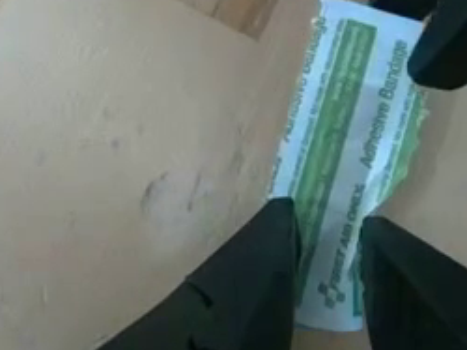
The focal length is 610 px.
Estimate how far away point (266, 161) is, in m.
0.111
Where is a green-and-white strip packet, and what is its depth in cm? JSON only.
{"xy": [355, 116], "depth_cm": 10.6}
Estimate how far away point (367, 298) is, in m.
0.099
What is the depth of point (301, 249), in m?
0.103
